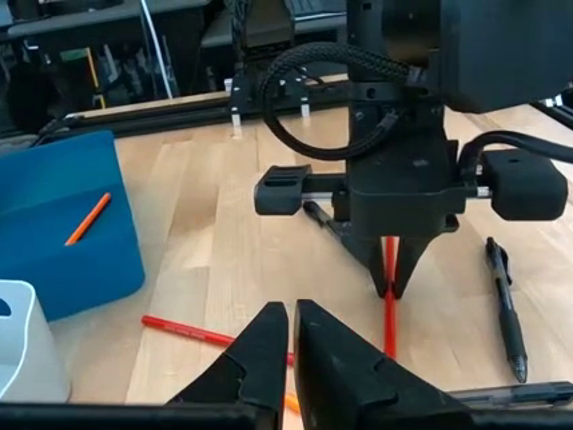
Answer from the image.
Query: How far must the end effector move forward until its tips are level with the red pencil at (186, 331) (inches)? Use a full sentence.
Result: For the fingertips to be even with the red pencil at (186, 331), the arm must advance 7.2 in.
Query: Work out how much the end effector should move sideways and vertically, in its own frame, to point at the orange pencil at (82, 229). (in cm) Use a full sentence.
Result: The sideways and vertical offset from the gripper's axis to the orange pencil at (82, 229) is 18.8 cm to the left and 8.4 cm down.
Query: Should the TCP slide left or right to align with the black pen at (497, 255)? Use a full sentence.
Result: The side of the gripper that the black pen at (497, 255) is on is the right.
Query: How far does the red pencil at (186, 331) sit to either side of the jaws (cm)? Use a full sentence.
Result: The lateral move that lines the hand up with the red pencil at (186, 331) is 5.9 cm to the left.
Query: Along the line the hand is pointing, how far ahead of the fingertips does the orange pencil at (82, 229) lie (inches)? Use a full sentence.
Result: Along where the gripper points, the separation between its tips and the orange pencil at (82, 229) is 13.1 in.
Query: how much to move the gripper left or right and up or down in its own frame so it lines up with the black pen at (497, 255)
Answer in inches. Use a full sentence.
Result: The sideways and vertical offset from the gripper's axis to the black pen at (497, 255) is 7.1 in to the right and 2.6 in down.
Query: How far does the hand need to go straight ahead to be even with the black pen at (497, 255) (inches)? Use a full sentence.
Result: Along the gripper's pointing direction, the black pen at (497, 255) lies ahead of the fingertips by 8.4 in.
